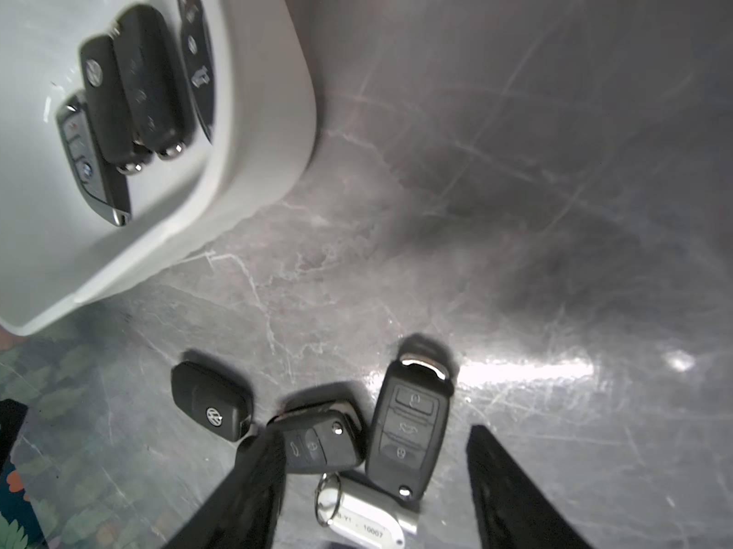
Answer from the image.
What's the along-axis gap between the gripper tips and the black car key near (409, 424)?
=> 1.4 in
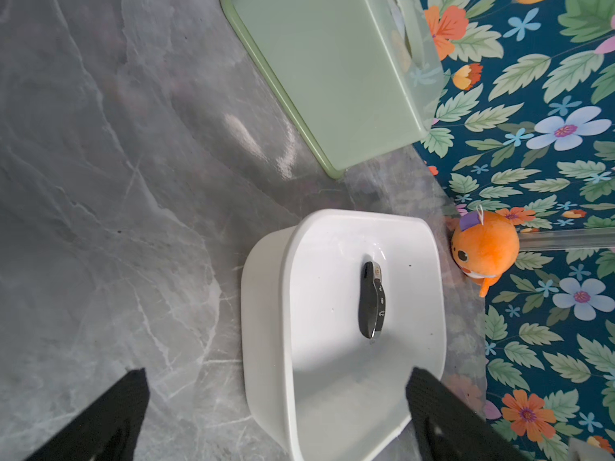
What's the along-axis gap between the gripper tips and the sage-green tissue box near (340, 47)?
=> 7.0 in
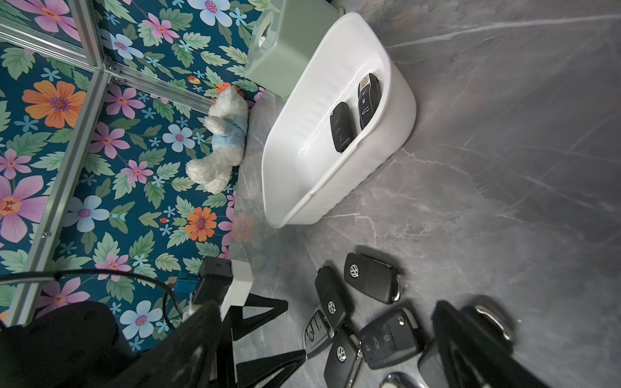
What's the along-axis gap between the gripper tips and the black car key near (369, 275)?
=> 3.7 in
